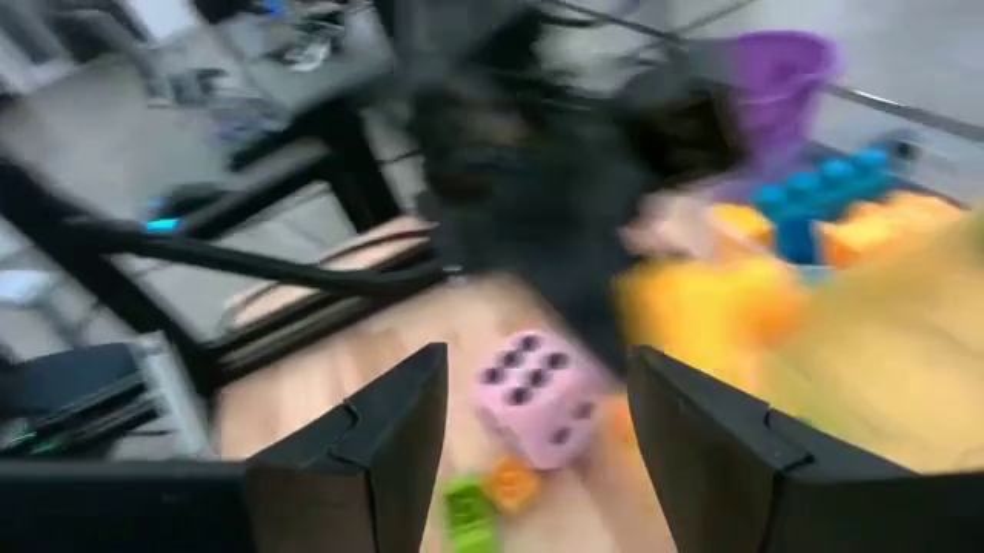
Camera-to-pink die range? about 357 millimeters
Compute the up-down displacement of the pink die from the gripper's pointing axis in the gripper frame. 147 millimeters down
